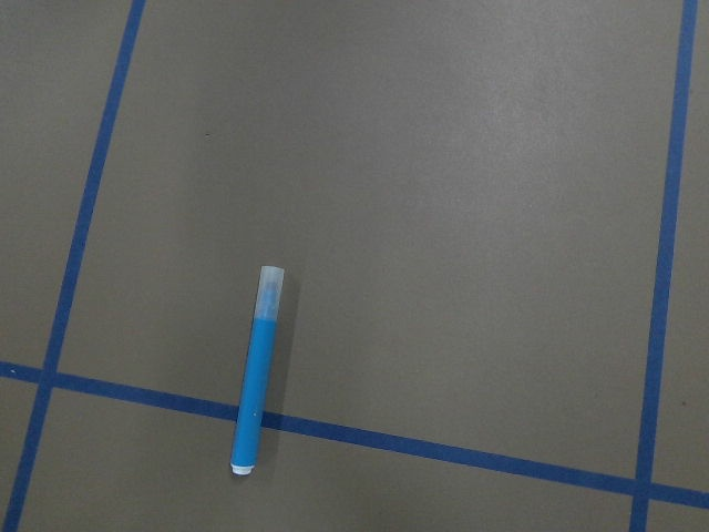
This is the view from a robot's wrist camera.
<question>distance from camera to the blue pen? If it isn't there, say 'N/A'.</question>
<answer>About 32.9 centimetres</answer>
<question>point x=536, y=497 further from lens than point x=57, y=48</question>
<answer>No</answer>
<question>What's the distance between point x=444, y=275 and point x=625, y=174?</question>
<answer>About 14.3 centimetres</answer>
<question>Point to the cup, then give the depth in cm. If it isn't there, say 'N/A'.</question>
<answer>N/A</answer>
